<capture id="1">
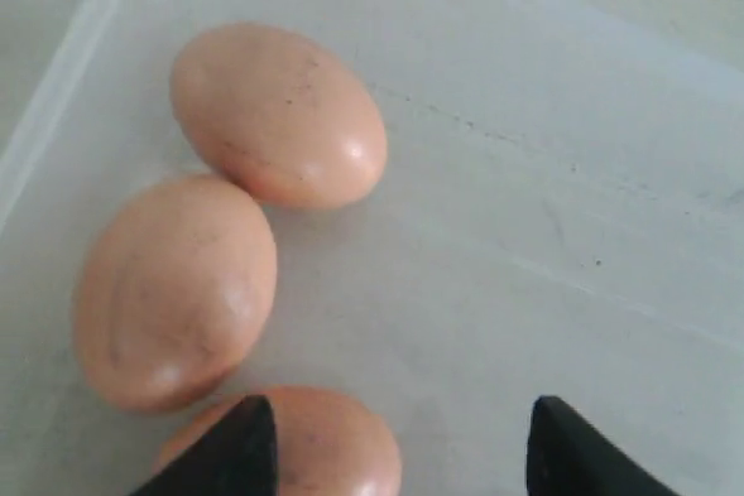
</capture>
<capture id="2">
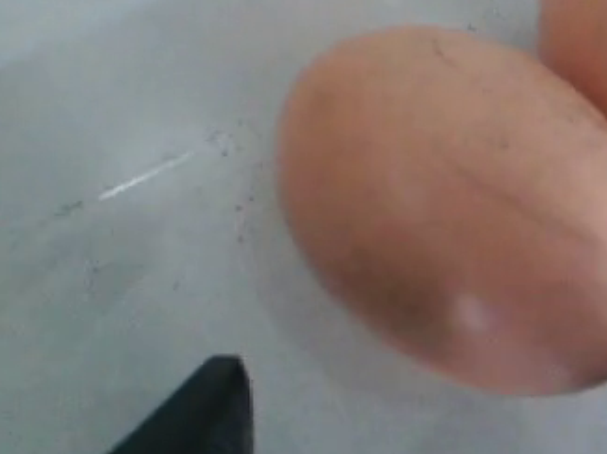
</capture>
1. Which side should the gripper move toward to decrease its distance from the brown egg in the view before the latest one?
Left.
